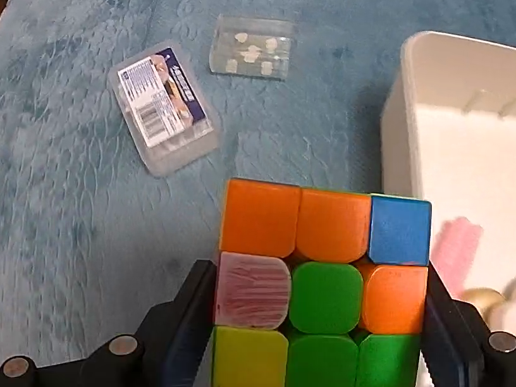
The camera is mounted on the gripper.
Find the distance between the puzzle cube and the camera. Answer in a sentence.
The photo places the puzzle cube at a depth of 0.089 metres.
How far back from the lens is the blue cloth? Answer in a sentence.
Looking through the camera, the blue cloth is about 0.249 metres away.
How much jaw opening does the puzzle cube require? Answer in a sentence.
To grasp the puzzle cube, the gripper must open about 0.017 metres.
